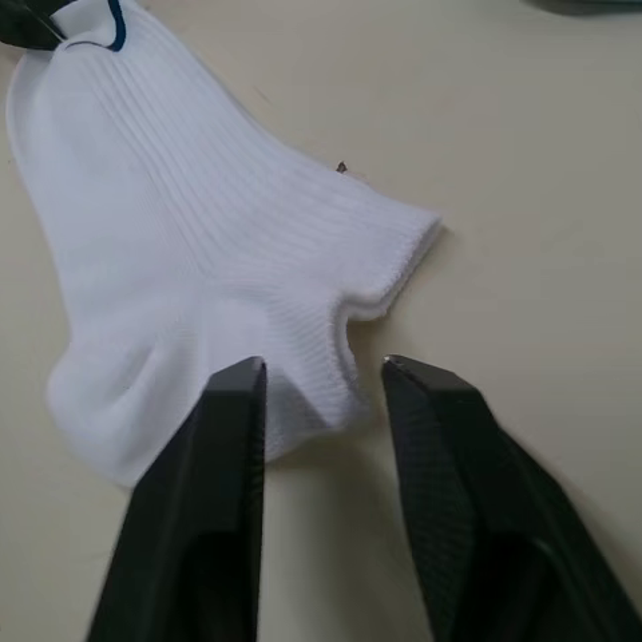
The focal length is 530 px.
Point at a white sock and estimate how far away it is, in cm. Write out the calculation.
Location: (210, 248)
Edge pixels: (58, 424), (265, 131)
Span in pixels = √((265 - 58)² + (424 - 131)²) = 359 px
True span ≈ 10.0 cm
Distance = focal length × true span / span in pixels = 530 × 10.0 / 359 = 14.8 cm
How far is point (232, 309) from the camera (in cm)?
12.5
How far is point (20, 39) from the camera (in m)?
0.224
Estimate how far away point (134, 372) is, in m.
0.125
